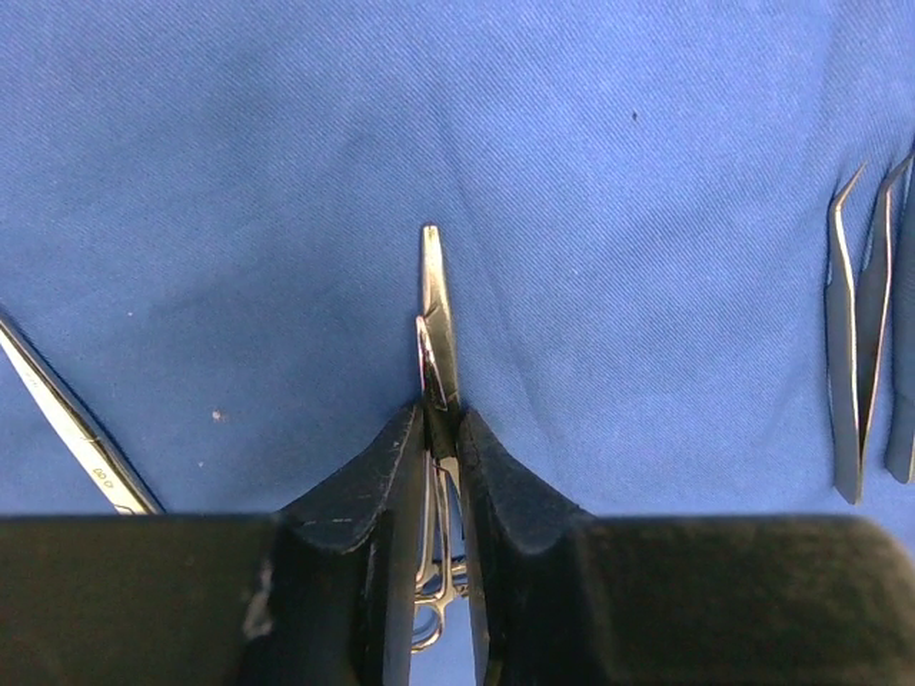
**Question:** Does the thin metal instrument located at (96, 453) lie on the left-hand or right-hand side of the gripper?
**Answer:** left

